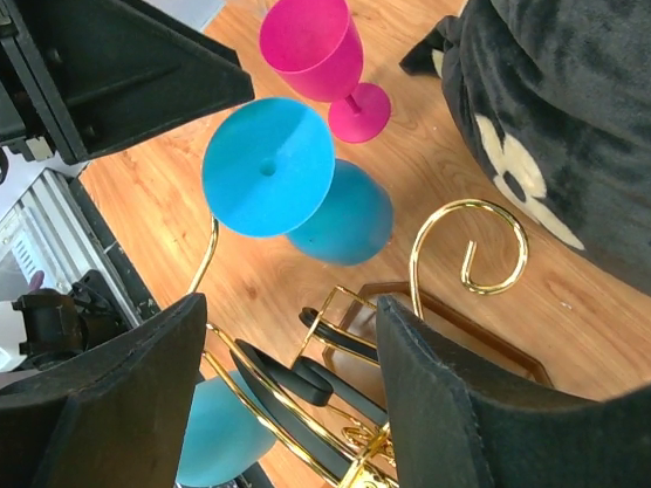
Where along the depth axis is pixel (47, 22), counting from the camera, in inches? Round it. 6 inches
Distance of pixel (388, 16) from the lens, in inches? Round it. 21 inches
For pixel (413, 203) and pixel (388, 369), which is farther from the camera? pixel (413, 203)
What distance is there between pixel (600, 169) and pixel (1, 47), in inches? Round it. 11 inches
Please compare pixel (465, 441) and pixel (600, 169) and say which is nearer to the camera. pixel (465, 441)
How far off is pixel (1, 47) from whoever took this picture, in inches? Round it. 6 inches
